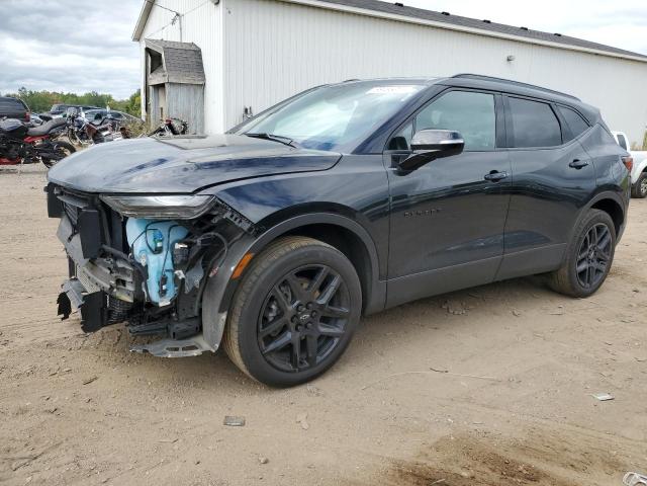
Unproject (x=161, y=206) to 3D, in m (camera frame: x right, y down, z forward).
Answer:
(-0.77, -0.18, 2.63)

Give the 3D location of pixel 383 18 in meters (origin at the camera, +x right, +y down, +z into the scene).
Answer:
(1.73, -6.44, 15.86)

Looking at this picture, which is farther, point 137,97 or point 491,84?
point 137,97

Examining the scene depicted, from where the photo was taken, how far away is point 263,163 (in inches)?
119

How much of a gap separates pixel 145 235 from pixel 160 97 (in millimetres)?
16520

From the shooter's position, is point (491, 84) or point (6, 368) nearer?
point (6, 368)

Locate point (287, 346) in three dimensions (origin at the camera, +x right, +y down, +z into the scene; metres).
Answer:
(-0.21, 0.60, 3.18)

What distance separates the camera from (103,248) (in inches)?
115

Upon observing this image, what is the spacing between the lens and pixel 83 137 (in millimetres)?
16641

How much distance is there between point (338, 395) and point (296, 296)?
63 centimetres

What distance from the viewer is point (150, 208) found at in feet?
8.63

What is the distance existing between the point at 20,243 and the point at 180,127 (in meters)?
7.28

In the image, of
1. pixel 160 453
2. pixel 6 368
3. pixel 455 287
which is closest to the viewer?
pixel 160 453

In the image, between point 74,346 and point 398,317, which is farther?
point 398,317

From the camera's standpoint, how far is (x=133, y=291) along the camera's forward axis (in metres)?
2.77

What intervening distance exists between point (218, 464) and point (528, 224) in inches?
117

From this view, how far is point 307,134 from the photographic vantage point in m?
3.75

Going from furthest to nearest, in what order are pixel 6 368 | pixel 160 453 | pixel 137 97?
pixel 137 97
pixel 6 368
pixel 160 453

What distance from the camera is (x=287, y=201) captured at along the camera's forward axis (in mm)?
2959

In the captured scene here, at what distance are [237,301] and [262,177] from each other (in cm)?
67

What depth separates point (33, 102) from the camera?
6744cm

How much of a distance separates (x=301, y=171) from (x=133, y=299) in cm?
113

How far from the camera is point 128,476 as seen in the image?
2.41 meters
